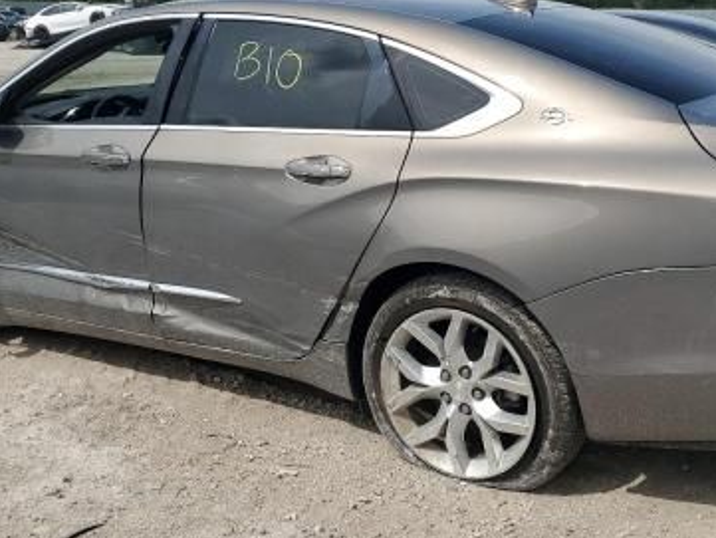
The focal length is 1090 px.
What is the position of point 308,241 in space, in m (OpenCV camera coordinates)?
(-0.17, -0.10, 3.75)

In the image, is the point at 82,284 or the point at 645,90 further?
the point at 82,284

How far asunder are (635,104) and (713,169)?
1.14ft

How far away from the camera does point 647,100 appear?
3.24 metres

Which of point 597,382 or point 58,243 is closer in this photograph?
point 597,382

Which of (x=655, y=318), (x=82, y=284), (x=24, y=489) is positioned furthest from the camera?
(x=82, y=284)

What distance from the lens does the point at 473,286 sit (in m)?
3.43

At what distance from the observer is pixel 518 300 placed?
3358 mm

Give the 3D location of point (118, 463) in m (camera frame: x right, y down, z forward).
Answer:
(-0.86, 0.69, 3.94)

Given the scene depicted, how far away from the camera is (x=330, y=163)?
3.68m

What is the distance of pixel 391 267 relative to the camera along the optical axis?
357cm

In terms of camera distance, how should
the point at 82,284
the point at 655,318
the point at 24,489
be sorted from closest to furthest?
the point at 655,318 < the point at 24,489 < the point at 82,284

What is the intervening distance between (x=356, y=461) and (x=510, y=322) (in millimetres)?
882

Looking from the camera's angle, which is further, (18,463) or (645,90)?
(18,463)

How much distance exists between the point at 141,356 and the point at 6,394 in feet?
2.07

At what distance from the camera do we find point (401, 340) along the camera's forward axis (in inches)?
144

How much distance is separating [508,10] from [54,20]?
4387 centimetres

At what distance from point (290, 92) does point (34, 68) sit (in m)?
1.38

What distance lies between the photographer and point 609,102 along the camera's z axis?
324 centimetres

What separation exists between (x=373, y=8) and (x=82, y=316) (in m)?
1.80

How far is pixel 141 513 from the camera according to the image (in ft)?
11.7

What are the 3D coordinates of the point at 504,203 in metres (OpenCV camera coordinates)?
(0.45, -0.20, 3.29)

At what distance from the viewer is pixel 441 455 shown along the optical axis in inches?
145
